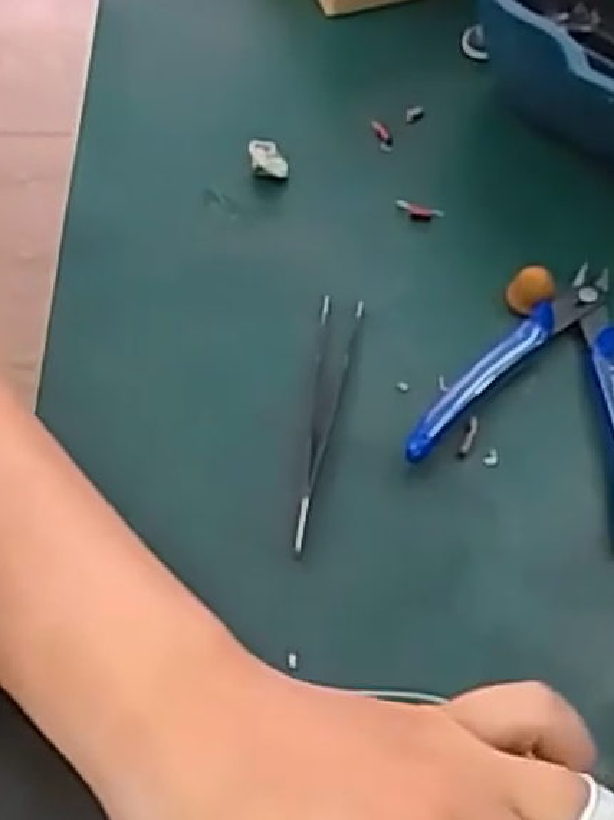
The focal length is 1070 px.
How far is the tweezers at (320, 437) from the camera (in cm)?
40.6
